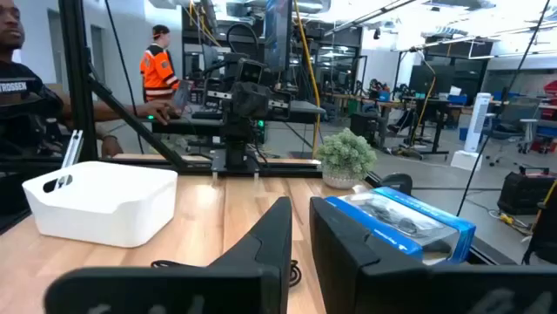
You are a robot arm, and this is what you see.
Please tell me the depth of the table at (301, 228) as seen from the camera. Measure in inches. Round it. The camera is 21 in from the table at (301, 228).
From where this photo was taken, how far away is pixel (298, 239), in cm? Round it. Its depth is about 48 cm.
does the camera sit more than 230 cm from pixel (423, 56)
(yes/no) yes
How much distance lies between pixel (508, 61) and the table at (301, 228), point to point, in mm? That's roughly 6096 mm.
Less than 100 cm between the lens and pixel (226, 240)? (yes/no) yes
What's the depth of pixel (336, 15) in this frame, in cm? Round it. 493 cm.
